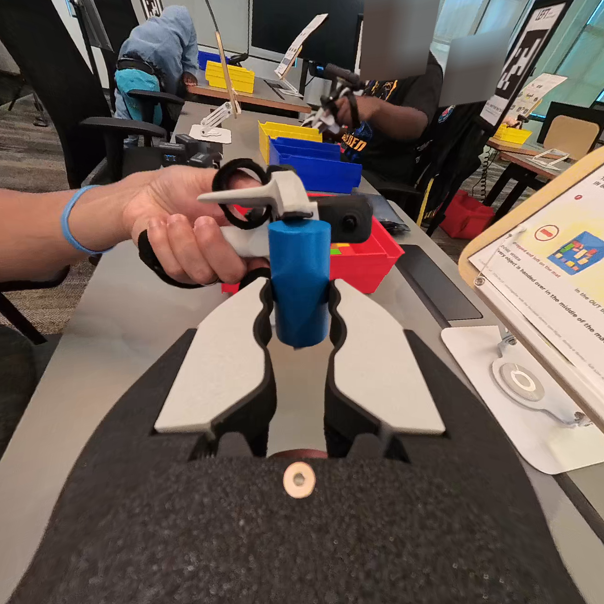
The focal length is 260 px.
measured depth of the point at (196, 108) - 5 ft
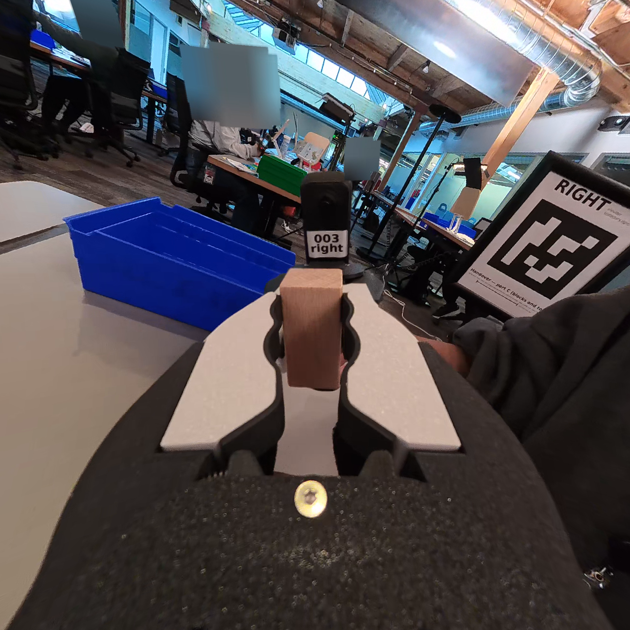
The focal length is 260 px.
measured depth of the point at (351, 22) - 16 ft
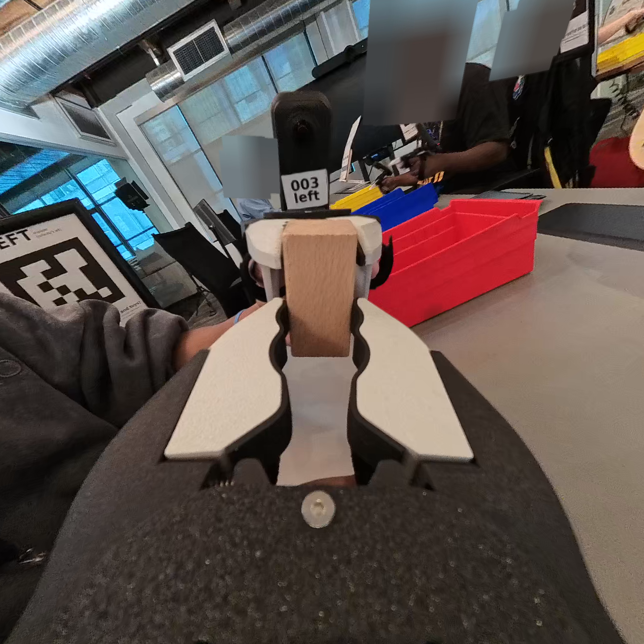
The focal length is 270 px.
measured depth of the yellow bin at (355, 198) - 5 ft
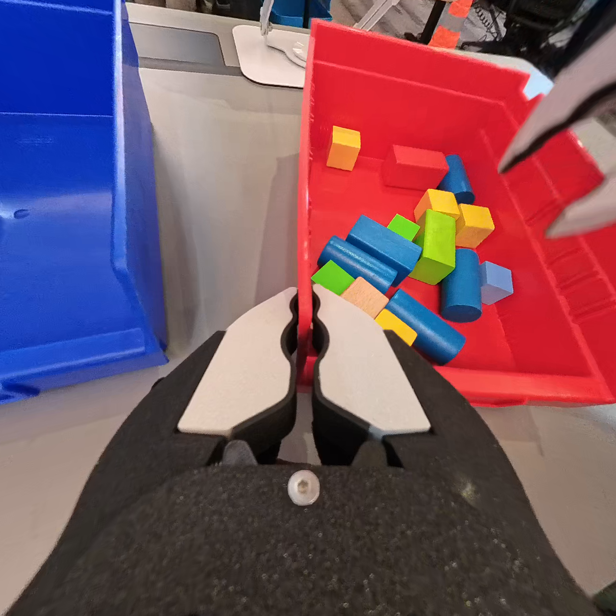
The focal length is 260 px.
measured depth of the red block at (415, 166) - 1 ft
